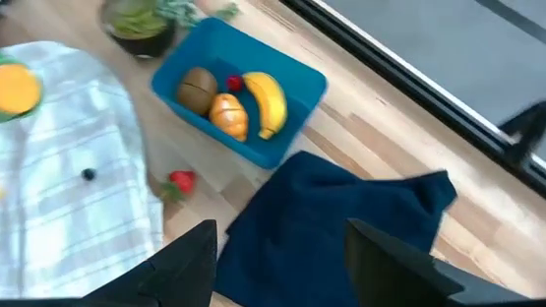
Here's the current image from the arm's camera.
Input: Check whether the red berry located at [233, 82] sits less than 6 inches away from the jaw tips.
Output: no
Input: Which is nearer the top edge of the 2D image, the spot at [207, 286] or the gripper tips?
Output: the gripper tips
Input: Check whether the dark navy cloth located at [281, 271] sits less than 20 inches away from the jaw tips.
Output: yes
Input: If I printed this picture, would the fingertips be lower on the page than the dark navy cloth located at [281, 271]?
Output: no
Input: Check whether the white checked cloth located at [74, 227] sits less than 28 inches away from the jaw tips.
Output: yes
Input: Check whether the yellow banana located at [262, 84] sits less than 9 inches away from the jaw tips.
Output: no
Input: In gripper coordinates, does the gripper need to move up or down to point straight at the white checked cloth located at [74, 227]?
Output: down
